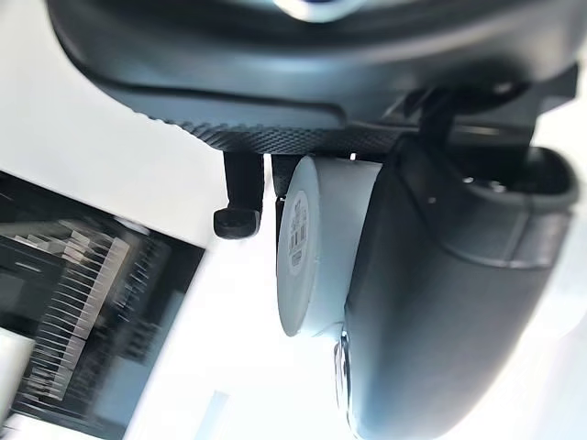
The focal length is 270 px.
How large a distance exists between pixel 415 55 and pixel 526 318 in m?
0.048

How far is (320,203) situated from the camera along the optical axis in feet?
0.256

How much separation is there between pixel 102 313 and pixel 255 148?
810 millimetres

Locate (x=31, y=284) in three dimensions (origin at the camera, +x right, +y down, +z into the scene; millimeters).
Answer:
(-381, 70, 369)

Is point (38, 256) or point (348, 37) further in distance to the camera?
point (38, 256)

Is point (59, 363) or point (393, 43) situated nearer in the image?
point (393, 43)

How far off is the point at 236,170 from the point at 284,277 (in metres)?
0.058

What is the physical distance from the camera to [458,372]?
2.18 inches

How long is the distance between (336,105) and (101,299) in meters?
0.849

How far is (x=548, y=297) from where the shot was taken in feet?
0.289

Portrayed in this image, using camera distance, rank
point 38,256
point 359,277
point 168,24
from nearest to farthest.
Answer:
point 168,24, point 359,277, point 38,256

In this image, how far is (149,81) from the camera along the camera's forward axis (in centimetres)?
4.7

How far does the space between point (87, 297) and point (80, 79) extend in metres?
0.537

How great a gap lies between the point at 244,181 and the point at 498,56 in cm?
11.0

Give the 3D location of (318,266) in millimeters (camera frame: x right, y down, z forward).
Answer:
(3, 9, 75)

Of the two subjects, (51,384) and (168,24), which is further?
(51,384)

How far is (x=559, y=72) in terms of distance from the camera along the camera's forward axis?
0.147 feet

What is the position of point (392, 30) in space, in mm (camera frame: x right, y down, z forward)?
(12, -29, 39)

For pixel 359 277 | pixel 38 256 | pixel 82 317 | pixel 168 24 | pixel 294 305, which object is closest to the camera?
pixel 168 24

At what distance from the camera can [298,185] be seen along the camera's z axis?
10.2 centimetres

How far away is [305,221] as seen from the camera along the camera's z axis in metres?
0.088

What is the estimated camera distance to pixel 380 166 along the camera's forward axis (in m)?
0.087

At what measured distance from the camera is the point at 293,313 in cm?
9.1
